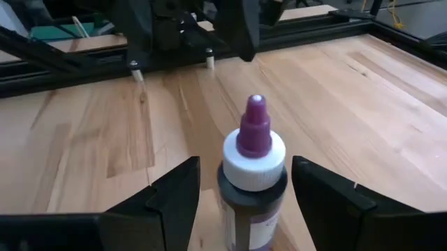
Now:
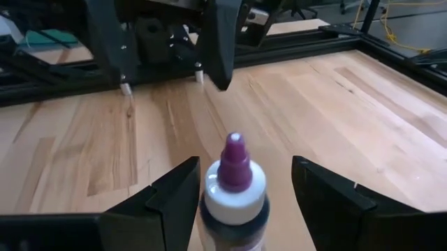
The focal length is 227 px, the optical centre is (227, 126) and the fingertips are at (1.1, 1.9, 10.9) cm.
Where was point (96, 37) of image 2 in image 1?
[127, 8]
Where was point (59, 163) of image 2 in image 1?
[77, 147]
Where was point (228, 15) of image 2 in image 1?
out of view
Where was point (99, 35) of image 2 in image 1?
[130, 6]
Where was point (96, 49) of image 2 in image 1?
[124, 22]
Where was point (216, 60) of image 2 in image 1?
[241, 30]
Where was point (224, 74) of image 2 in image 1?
[251, 44]
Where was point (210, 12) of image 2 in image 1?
out of view
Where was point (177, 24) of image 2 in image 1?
[193, 5]
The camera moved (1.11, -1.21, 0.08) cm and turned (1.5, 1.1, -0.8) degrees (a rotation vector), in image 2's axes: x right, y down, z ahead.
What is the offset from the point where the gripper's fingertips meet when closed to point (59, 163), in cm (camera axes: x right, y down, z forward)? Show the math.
Same point in image 1: (77, 147)
Lens distortion: small
Corrected for the turn = (77, 147) rotated by (-1.5, -1.1, 0.8) degrees = (70, 151)
Parallax in y = 151 - 163 = -12 px
Pixels from centre = 151 - 126 = 25 px
Depth = (focal length * move down - pixels from centre * move ahead) / parallax = (227 * (-1.21) - 25 * 0.08) / (-12) = (-274.67 - 2) / (-12) = -276.67 / (-12) = 23.1 cm
Right of the camera: about -17.3 cm
Down from the camera: about 3.8 cm
From the fingertips = (right, down, depth) - fingertips = (-17.3, 3.8, 23.1) - (1.1, 1.9, 10.9) = (-18.4, 1.9, 12.2) cm
Between the fingers? no
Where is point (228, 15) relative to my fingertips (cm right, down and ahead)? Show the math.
Same point in image 1: out of view, so can't triangulate
Depth: about 13.2 cm
Right of the camera = (x - centre x) * depth / focal length = (228 - 227) * 13.2 / 227 = 0.1 cm
Down from the camera = (y - centre y) * depth / focal length = (15 - 126) * 13.2 / 227 = -6.5 cm
From the fingertips = (right, down, depth) - fingertips = (0.1, -6.5, 13.2) - (1.1, 1.9, 10.9) = (-1.0, -8.4, 2.3) cm
Between the fingers? no
